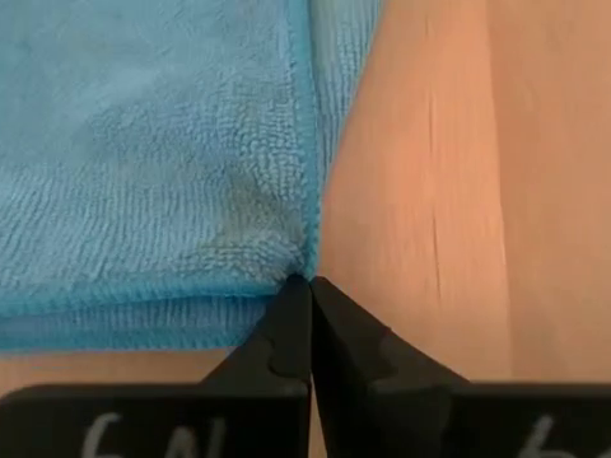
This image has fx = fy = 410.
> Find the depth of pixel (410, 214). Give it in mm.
113 millimetres
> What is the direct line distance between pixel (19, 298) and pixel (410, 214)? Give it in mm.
105 millimetres
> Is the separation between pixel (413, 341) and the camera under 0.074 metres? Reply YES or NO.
NO
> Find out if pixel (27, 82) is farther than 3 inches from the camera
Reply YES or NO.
YES
